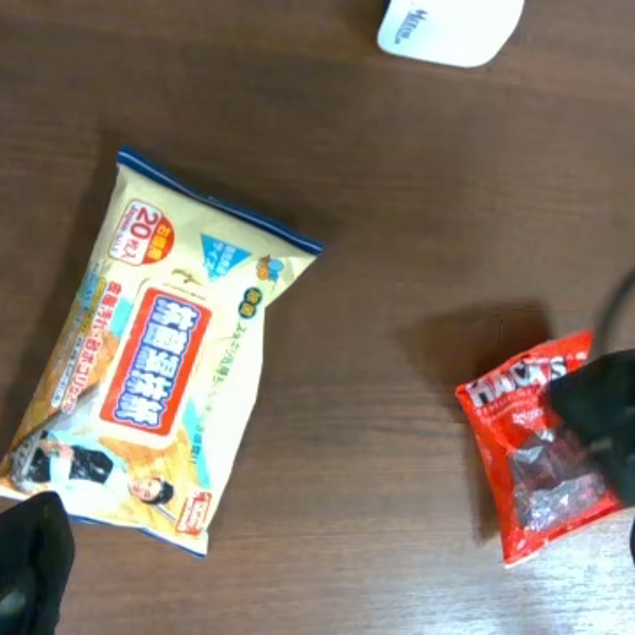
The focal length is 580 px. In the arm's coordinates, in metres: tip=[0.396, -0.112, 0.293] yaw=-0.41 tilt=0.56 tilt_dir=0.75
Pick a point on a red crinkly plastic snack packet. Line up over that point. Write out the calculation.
Red crinkly plastic snack packet: at (552, 493)
Where the gripper would land: (245, 391)
Gap right in the image: about 0.209 m
Gap up in the image: about -0.070 m
Image right, in the arm's axes = (cos(yaw), sin(yaw)) = (cos(-0.41), sin(-0.41)) = (0.917, -0.399)
Image up, in the arm's axes = (-sin(yaw), cos(yaw)) = (0.399, 0.917)
Move = gap right * image right + gap up * image up = 0.209 * (0.917, -0.399) + (-0.070) * (0.399, 0.917) = (0.164, -0.148) m
Target = tip + move = (0.396, -0.112) + (0.164, -0.148) = (0.560, -0.260) m
Length of the move = sqrt(0.164^2 + (-0.148)^2) = 0.221 m
Lined up already (within 0.02 m)? 0.221 >= 0.02, so no
